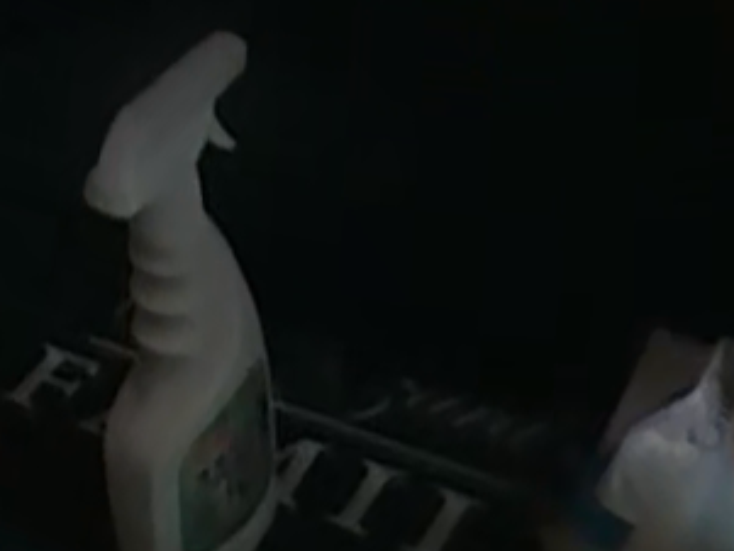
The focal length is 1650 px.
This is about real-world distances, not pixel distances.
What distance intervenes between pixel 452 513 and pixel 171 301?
21.7 cm

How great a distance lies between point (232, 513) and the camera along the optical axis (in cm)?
77.6

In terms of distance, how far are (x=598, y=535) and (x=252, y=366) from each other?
173mm

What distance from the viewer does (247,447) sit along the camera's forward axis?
0.771 metres

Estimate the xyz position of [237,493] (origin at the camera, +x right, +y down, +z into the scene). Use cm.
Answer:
(-6.1, 10.3, 77.5)

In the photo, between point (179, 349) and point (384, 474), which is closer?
point (179, 349)

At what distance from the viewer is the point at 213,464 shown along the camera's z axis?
2.462 feet

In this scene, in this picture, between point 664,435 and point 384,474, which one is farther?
point 384,474

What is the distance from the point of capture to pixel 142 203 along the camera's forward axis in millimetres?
634

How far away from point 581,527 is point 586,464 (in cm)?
5.5

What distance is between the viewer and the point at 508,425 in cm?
87.4

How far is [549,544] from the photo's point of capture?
78.0cm

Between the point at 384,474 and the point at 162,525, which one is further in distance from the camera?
the point at 384,474

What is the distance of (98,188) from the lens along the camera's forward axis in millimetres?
640

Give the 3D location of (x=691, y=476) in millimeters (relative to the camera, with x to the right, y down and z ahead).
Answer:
(145, 91, 760)

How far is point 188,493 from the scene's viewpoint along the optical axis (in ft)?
2.454

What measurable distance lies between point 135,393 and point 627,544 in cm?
23.3

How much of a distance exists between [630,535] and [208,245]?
0.240 metres

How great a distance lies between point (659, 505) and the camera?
75.2cm

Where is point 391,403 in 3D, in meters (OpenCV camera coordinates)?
(0.013, 0.069, 0.895)

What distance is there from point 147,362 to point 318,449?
0.180m
